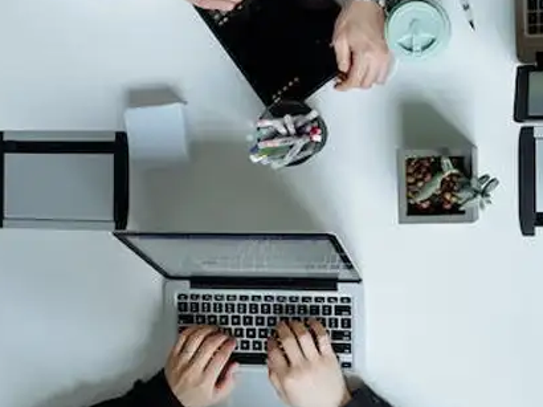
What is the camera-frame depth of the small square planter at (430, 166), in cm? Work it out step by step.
Edge pixels: (396, 171), (477, 171)
Actual span across the view ≈ 10.0 cm
Apparent span = 477 − 396 = 81 px
Focal length ≈ 940 px
Distance = focal length × actual span ÷ apparent span = 940 × 10.0 ÷ 81 = 116.0 cm
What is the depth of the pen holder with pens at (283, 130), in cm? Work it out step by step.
Edge pixels: (251, 136), (327, 136)
Actual span across the view ≈ 9.6 cm
Apparent span = 327 − 251 = 76 px
Distance = focal length × actual span ÷ apparent span = 940 × 9.6 ÷ 76 = 118.7 cm
